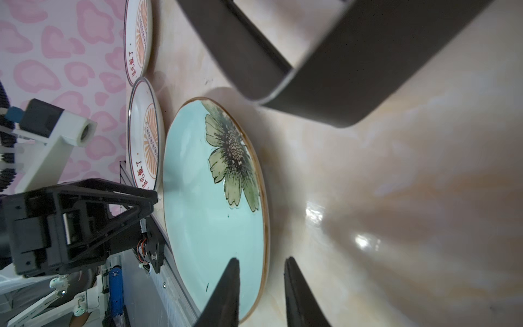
**fingertips to the plate located at 215,202 under 4.7 centimeters?**
No.

